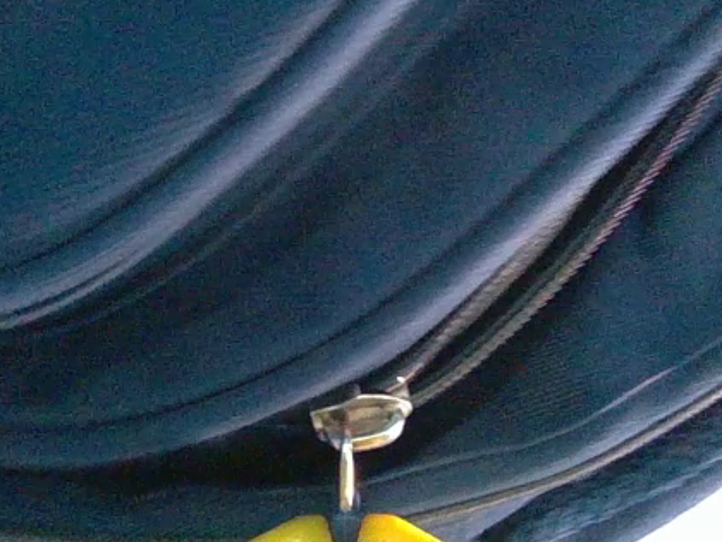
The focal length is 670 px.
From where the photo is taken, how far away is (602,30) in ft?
0.31

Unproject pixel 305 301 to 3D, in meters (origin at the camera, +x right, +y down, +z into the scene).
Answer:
(-0.008, 0.005, 0.098)

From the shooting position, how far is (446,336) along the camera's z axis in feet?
0.34

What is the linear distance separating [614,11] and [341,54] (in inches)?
1.57

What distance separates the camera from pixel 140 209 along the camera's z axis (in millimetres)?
86

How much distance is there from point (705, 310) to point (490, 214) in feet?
0.15

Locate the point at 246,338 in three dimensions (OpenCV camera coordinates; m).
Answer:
(-0.017, 0.010, 0.098)

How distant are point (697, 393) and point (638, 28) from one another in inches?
2.33

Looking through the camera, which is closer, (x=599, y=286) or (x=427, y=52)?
(x=427, y=52)

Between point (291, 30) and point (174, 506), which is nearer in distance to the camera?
point (291, 30)

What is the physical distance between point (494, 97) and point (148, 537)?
87 mm

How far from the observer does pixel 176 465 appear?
0.357 ft

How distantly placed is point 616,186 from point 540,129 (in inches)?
0.89

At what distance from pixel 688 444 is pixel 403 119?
82 mm

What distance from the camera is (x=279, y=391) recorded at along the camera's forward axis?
0.316 feet

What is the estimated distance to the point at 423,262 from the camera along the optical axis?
0.10 meters

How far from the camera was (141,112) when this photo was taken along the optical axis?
8.3 centimetres

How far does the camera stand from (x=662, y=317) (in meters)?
0.12

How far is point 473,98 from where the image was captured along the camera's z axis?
0.321 feet

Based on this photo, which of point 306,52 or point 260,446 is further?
point 260,446

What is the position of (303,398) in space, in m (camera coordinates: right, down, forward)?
(-0.009, 0.019, 0.098)
